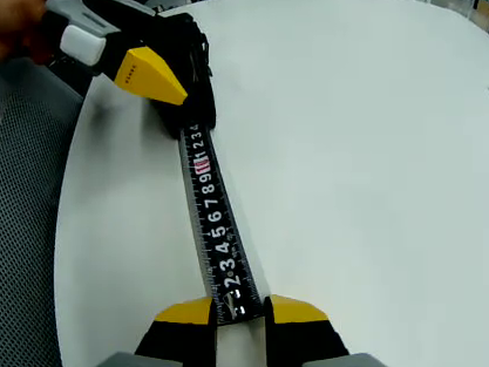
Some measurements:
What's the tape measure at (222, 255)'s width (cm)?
2.4
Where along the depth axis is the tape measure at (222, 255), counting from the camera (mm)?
127
